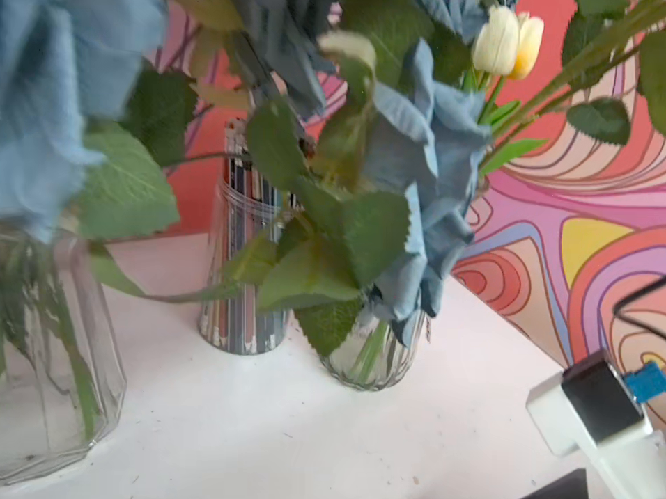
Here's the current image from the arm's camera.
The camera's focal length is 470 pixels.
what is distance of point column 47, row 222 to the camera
Approx. 121 mm
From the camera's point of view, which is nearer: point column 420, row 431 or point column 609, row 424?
Point column 609, row 424
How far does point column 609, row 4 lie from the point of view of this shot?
Approx. 234 mm
